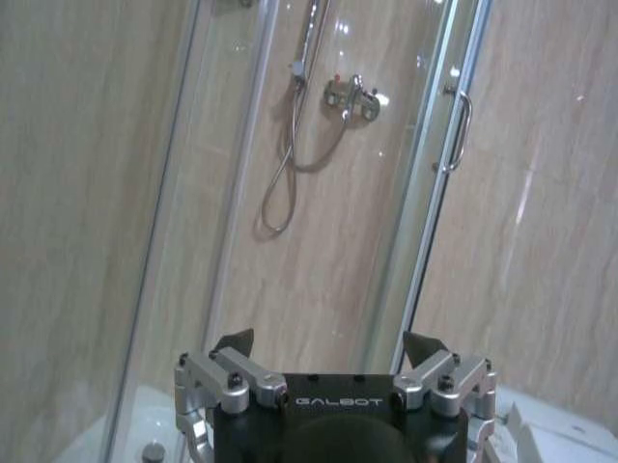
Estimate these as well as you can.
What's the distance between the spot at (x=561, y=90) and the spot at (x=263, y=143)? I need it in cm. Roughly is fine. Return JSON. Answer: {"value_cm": 85}
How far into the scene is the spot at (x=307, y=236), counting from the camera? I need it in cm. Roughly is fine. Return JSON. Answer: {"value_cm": 89}
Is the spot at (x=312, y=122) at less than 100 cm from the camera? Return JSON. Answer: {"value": true}
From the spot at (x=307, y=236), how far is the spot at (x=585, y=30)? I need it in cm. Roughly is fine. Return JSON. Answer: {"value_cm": 89}
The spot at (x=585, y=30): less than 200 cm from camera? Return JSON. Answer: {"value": true}
